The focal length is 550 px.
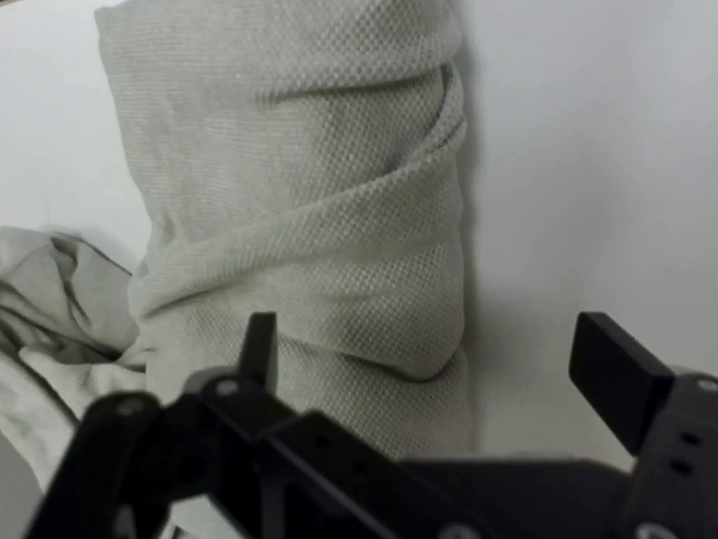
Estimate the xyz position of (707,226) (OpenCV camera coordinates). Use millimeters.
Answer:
(122, -15, 202)

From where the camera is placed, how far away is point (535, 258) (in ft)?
0.78

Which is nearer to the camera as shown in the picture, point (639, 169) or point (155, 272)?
point (639, 169)

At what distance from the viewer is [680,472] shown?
0.286 ft

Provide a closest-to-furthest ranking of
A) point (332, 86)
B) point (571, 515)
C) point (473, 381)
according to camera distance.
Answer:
point (571, 515) < point (332, 86) < point (473, 381)

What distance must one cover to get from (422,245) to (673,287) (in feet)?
0.31

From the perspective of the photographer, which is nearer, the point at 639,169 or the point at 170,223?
the point at 639,169

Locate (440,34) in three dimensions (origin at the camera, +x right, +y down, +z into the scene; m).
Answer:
(0.029, -0.084, 0.199)

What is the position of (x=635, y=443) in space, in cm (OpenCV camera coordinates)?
(6.2, 3.9, 12.9)

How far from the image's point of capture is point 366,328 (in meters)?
0.22

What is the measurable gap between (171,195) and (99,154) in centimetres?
12.7

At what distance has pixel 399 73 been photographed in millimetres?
191

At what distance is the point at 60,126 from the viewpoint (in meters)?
0.37

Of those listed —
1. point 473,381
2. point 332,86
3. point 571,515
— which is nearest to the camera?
point 571,515

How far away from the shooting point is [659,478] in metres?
0.08

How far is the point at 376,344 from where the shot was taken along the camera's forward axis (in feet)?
0.73

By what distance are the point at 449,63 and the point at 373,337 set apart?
0.11 m

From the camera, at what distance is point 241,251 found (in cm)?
23.1

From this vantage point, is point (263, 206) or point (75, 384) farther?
point (75, 384)

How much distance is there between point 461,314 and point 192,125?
14.5cm

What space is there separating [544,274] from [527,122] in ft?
0.21

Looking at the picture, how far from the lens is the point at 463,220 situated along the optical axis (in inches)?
9.69

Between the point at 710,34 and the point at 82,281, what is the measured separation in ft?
1.21
